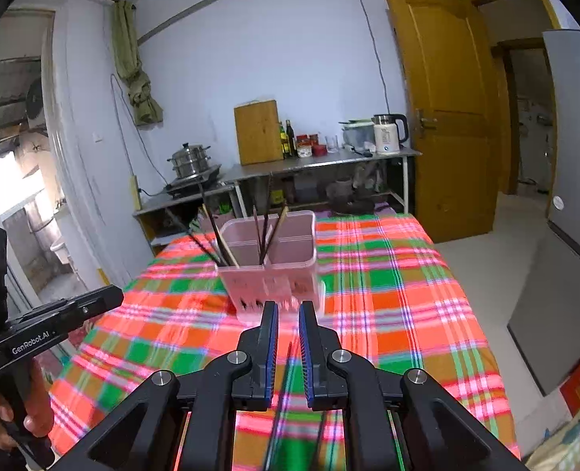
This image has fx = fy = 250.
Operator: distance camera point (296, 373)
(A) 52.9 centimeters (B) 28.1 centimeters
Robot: B
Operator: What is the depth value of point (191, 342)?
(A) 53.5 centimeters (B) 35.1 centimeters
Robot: B
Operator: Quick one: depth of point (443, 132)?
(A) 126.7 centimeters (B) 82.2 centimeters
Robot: A
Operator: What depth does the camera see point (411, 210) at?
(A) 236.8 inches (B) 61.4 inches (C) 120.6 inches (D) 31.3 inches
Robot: B
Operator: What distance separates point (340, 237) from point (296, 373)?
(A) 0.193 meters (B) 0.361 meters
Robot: B
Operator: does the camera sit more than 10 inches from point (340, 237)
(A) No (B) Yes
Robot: B
